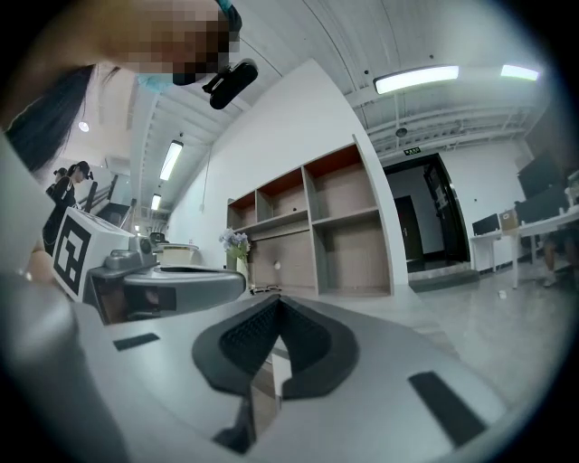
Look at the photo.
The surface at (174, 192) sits 316cm from the camera.
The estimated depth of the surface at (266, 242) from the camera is 85cm.
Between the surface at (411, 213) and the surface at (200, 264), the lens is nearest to the surface at (200, 264).
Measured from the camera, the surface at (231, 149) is 143cm away.
